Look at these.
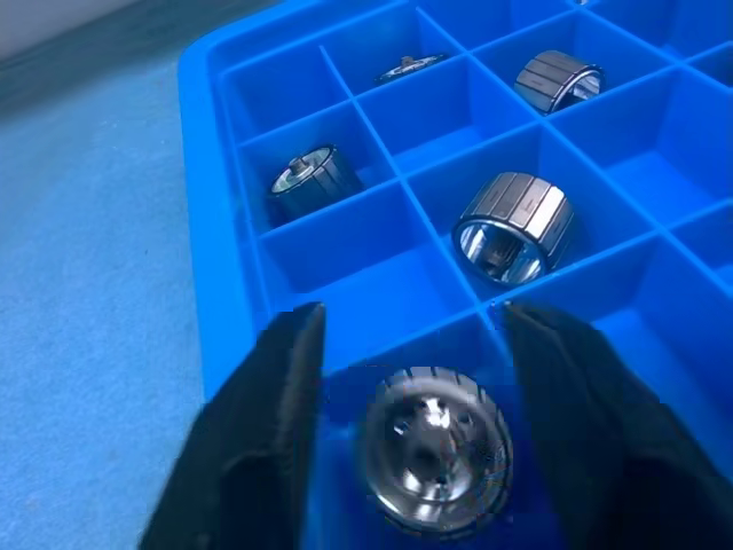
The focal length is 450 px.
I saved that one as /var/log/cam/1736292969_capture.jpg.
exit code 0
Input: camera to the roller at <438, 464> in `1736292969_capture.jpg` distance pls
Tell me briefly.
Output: I'd say 10.6 cm.
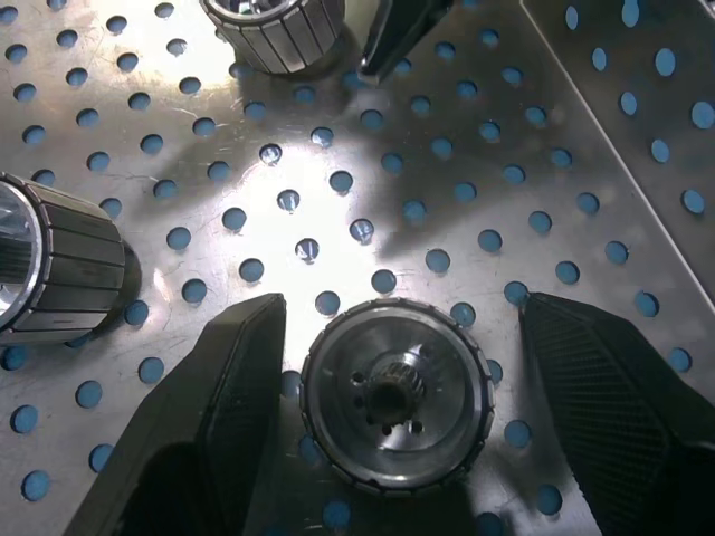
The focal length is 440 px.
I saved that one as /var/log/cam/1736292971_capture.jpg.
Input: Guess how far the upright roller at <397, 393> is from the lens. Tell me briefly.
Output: The camera is 7.8 cm from the upright roller at <397, 393>.
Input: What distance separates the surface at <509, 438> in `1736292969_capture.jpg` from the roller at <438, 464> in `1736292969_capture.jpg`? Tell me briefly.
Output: Estimated: 1.8 cm.
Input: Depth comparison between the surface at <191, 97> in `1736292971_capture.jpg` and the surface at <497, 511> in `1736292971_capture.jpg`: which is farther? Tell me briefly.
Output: The surface at <191, 97> in `1736292971_capture.jpg` is the farther one.
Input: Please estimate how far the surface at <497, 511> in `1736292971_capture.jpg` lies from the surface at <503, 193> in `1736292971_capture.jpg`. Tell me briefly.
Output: Approximately 7.7 cm.
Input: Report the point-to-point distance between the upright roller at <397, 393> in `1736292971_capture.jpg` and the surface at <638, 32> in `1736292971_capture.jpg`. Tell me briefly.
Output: Close to 10.6 cm.
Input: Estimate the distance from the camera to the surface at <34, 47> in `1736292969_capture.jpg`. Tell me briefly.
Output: About 42.7 cm.
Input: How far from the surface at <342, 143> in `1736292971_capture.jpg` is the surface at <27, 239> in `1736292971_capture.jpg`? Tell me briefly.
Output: Approximately 7.7 cm.
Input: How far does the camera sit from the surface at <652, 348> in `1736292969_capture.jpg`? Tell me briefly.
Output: Its depth is about 12.9 cm.
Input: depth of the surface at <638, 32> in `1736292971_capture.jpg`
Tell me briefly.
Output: About 10.7 cm.
